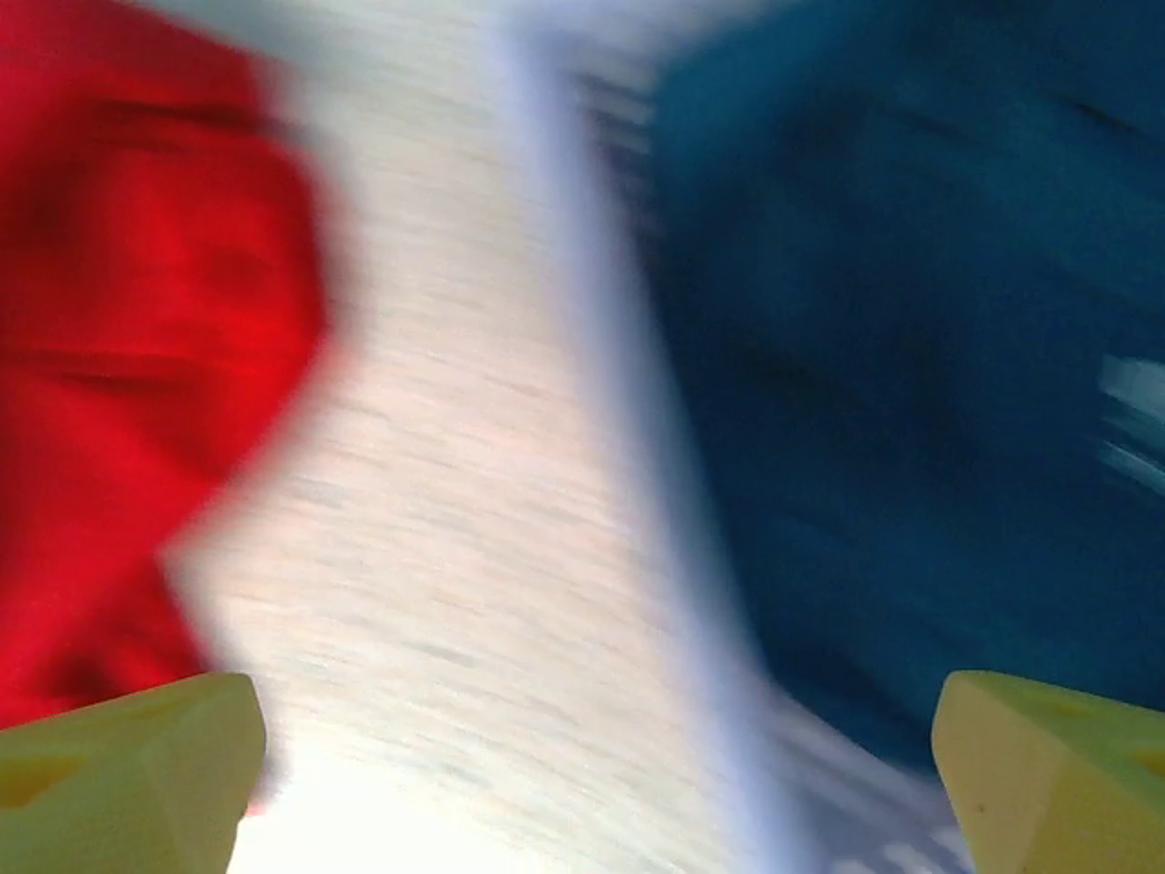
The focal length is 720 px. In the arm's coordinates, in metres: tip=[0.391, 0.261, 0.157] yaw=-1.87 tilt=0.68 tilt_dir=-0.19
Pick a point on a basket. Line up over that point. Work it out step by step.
Basket: at (807, 802)
Spot straight below the gripper: (634, 643)
Offset right in the picture ~ 0.052 m
Offset up in the picture ~ -0.048 m
Picture right, in the arm's axes = (cos(yaw), sin(yaw)) = (cos(-1.87), sin(-1.87)) = (-0.295, -0.956)
Picture up, in the arm's axes = (-sin(yaw), cos(yaw)) = (0.956, -0.295)
Move = offset right * picture right + offset up * picture up = 0.052 * (-0.295, -0.956) + (-0.048) * (0.956, -0.295) = (-0.061, -0.036) m
Goal = tip + move = (0.391, 0.261) + (-0.061, -0.036) = (0.330, 0.225) m
Length of the move = sqrt((-0.061)**2 + (-0.036)**2) = 0.071 m
Lined up already (within 0.02 m)? 0.071 >= 0.02, so no
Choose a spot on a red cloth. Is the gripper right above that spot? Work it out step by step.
Red cloth: at (164, 272)
Spot straight below the gripper: (634, 643)
Offset right in the picture ~ -0.164 m
Offset up in the picture ~ 0.131 m
Picture right, in the arm's axes = (cos(yaw), sin(yaw)) = (cos(-1.87), sin(-1.87)) = (-0.295, -0.956)
Picture up, in the arm's axes = (-sin(yaw), cos(yaw)) = (0.956, -0.295)
Move = offset right * picture right + offset up * picture up = -0.164 * (-0.295, -0.956) + 0.131 * (0.956, -0.295) = (0.174, 0.118) m
Goal = tip + move = (0.391, 0.261) + (0.174, 0.118) = (0.565, 0.379) m
Length of the move = sqrt(0.174**2 + 0.118**2) = 0.210 m
Lined up (within 0.02 m)? 0.210 >= 0.02, so no
